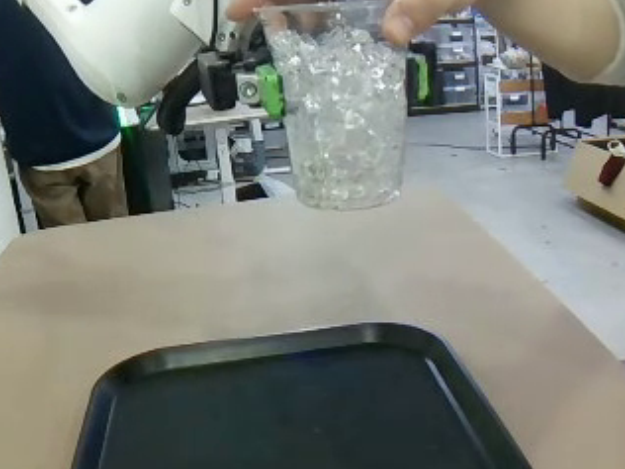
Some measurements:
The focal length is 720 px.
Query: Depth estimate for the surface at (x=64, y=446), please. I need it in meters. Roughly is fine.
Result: 0.44 meters.
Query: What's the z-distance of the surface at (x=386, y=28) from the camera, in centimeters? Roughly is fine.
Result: 35 centimeters.
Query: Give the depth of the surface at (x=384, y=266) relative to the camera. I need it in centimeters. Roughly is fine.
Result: 68 centimeters.
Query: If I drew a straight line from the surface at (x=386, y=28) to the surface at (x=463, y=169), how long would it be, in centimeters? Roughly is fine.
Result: 421 centimeters.
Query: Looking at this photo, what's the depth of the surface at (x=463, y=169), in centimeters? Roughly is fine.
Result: 444 centimeters.
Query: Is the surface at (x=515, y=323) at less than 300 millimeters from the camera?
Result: No.
